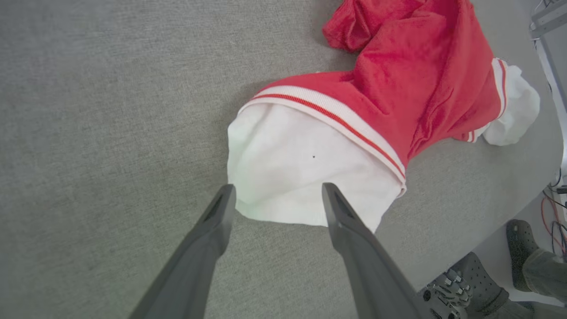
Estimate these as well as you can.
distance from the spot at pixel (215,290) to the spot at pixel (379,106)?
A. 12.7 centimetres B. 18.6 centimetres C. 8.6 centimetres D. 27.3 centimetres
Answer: B.
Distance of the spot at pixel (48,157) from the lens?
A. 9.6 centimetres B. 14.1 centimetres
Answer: B.
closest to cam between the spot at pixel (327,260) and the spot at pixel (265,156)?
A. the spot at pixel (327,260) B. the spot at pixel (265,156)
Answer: B.
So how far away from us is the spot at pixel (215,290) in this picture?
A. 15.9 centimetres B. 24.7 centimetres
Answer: A.
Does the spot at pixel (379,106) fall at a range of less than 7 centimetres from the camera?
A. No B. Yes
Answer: A.
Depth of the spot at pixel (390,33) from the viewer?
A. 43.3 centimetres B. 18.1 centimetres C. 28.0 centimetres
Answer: B.
